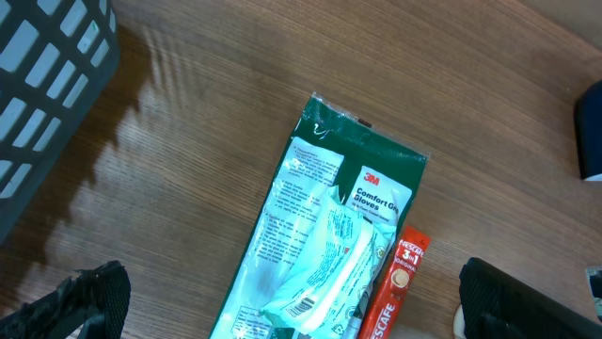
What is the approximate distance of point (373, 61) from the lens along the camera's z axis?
332mm

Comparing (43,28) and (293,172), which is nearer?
(43,28)

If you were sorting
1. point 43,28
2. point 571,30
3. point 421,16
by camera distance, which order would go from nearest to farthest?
point 43,28, point 421,16, point 571,30

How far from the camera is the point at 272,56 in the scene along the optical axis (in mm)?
310

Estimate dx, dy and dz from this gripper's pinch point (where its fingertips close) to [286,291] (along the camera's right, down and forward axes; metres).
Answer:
(-0.012, 0.066, 0.155)

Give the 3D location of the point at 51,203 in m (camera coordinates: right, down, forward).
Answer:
(-0.211, 0.029, 0.254)

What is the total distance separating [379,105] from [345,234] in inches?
5.91

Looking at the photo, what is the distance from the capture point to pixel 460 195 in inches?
13.08

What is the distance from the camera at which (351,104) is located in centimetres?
32.0

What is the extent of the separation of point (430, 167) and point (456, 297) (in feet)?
0.453

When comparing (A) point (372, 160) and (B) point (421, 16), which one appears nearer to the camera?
(A) point (372, 160)

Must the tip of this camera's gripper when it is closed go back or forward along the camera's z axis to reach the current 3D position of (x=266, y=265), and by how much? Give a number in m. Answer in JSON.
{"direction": "forward", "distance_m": 0.170}

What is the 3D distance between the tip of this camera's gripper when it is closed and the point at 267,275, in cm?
18.0

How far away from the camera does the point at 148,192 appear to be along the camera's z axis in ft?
0.888

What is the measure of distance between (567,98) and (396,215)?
288 millimetres

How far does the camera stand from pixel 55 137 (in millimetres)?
232

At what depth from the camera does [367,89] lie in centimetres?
32.7

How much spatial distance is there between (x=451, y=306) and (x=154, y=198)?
12.24 inches

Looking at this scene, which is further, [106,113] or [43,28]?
[106,113]

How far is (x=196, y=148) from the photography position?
0.284 m

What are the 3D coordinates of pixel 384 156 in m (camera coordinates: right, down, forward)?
(0.082, -0.013, 0.303)

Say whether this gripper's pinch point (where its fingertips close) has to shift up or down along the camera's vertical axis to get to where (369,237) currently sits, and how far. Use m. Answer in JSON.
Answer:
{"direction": "down", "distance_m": 0.024}

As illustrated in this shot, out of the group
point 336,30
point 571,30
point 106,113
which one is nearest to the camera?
point 106,113

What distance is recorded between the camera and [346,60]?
0.326 metres

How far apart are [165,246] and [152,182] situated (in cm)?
5.8

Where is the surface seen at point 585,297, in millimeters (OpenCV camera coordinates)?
(325, 146, 347)

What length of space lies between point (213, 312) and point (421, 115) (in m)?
0.289
